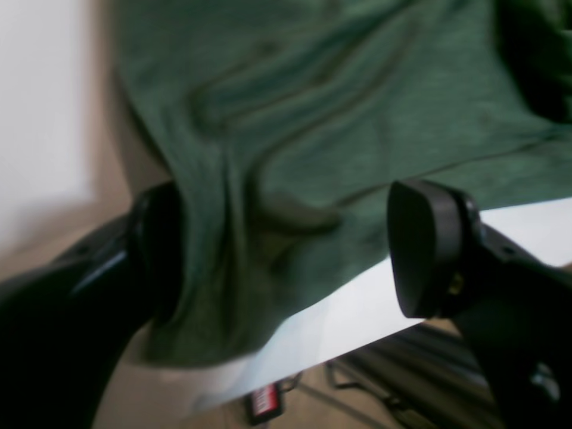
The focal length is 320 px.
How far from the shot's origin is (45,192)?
9.4 centimetres

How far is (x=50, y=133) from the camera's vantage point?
0.093 meters

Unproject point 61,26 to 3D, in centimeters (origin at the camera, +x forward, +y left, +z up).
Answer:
(9.5, 6.5, 5.4)

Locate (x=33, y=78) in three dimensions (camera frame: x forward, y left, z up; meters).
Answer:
(0.092, 0.070, 0.037)

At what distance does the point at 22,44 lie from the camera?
91 millimetres

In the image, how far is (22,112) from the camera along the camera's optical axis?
0.091 meters

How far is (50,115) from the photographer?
0.094 metres

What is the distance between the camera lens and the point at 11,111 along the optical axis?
0.090 metres

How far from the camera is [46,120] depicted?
0.093m

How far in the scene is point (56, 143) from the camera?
0.094m

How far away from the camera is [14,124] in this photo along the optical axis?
0.294 feet

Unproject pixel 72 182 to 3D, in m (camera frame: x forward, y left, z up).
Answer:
(0.096, 0.062, 0.009)
